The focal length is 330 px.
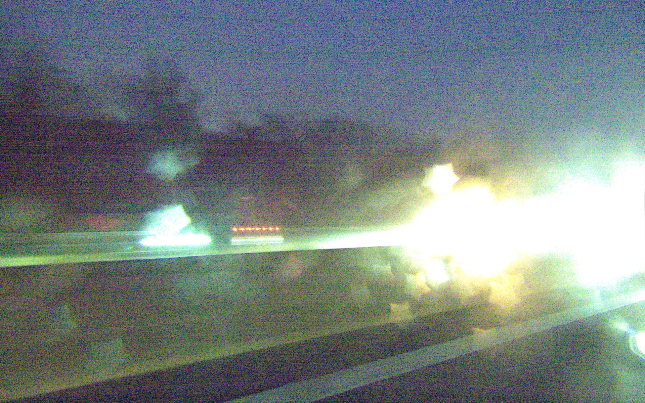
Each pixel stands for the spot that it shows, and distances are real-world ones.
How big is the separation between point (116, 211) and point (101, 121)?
1479 cm

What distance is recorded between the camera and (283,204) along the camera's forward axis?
1317 inches

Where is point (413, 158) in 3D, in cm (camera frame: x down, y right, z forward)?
(-763, 1533, 5711)

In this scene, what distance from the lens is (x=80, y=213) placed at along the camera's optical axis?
22.3 m

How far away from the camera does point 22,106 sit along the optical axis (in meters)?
29.1

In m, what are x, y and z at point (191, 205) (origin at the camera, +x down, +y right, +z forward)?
(0.08, -11.57, 28.66)

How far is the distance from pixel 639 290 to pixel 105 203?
29917 millimetres

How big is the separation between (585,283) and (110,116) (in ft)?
137

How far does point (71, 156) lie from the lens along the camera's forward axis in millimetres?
26137

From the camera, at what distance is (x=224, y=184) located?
31124 millimetres

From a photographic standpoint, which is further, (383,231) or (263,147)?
(263,147)

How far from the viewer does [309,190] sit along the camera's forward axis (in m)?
40.8

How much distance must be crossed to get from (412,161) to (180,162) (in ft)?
123

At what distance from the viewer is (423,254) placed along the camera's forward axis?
196 inches

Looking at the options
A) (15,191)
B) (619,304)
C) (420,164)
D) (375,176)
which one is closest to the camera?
(619,304)

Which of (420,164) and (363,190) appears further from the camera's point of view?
(420,164)

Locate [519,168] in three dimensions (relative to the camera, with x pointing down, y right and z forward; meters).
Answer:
(-4.17, 23.89, 40.68)

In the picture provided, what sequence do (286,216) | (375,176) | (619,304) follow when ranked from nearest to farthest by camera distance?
(619,304) → (286,216) → (375,176)

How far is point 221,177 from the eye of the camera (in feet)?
99.5

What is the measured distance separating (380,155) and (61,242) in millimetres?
42919

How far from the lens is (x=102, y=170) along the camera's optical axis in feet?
91.2

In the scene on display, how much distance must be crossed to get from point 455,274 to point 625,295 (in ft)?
10.5

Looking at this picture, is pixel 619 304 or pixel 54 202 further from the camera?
pixel 54 202
